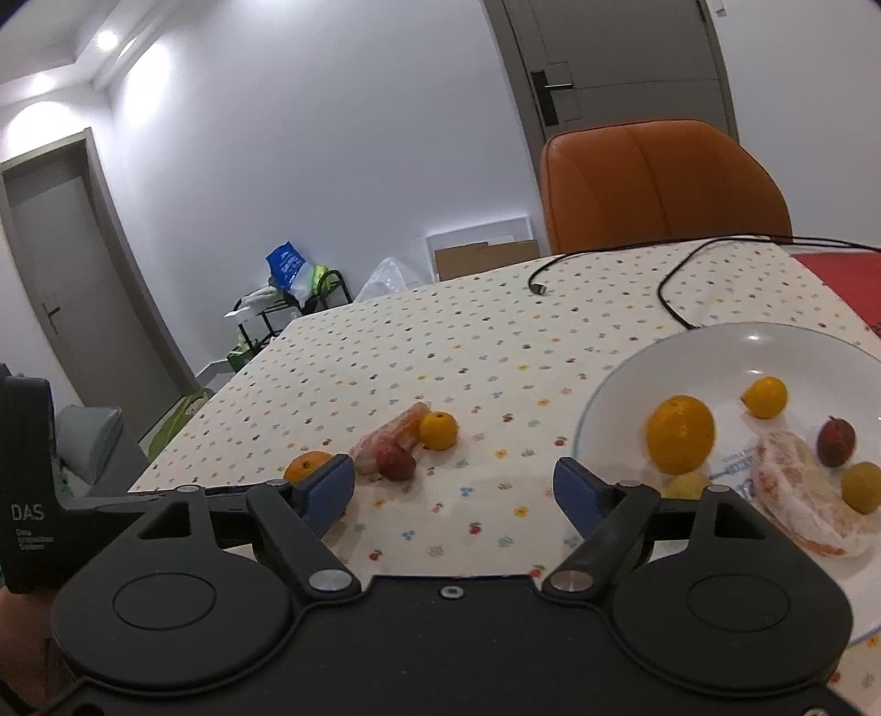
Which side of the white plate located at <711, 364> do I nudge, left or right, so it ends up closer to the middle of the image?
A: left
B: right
B

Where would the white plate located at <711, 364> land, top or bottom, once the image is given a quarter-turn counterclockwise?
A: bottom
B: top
B

